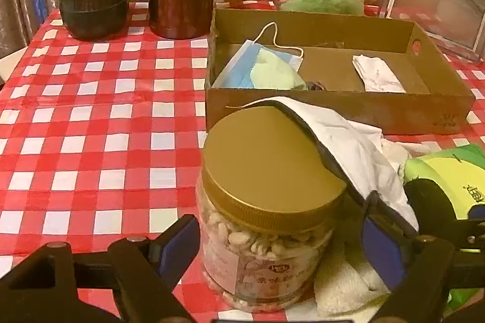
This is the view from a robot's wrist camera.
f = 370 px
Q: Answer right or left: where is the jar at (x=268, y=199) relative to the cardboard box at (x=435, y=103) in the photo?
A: left
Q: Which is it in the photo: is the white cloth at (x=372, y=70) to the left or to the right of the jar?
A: right
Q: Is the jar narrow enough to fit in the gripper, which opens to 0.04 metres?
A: no
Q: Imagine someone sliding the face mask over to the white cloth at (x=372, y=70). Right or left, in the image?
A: right
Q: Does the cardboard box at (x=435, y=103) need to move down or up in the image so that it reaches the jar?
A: down
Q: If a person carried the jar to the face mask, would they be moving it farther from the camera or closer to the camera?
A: farther
